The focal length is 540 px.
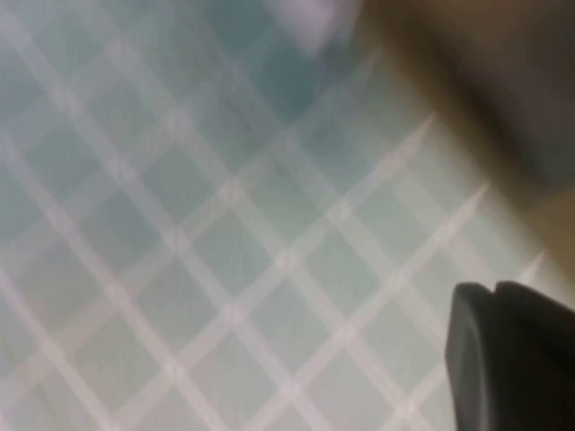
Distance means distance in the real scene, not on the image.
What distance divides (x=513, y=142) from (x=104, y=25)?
255 mm

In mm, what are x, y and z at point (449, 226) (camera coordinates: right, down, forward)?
(100, 3, 323)

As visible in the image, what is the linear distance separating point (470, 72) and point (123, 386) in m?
0.268

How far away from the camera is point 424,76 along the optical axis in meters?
0.338

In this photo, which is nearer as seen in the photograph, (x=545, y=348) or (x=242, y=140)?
(x=545, y=348)

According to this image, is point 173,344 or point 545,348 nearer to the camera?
point 545,348

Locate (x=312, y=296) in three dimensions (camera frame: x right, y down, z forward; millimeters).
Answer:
(18, 43, 307)

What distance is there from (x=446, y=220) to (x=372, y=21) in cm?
13.1

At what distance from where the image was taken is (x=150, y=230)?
30.6 cm

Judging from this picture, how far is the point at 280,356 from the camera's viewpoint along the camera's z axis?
0.296 metres

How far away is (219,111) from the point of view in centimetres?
32.1

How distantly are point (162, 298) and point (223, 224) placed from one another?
0.053m

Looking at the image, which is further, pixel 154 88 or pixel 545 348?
pixel 154 88

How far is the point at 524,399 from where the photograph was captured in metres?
0.065

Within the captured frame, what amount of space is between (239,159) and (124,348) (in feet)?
0.403

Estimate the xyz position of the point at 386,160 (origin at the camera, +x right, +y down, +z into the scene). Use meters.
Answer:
(0.064, -0.037, 0.327)

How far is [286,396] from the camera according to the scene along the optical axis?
0.291 metres

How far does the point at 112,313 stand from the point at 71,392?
4.4 centimetres

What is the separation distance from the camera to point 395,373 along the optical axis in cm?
30.2

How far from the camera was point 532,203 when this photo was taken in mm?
329

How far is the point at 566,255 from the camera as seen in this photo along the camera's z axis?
1.063 ft
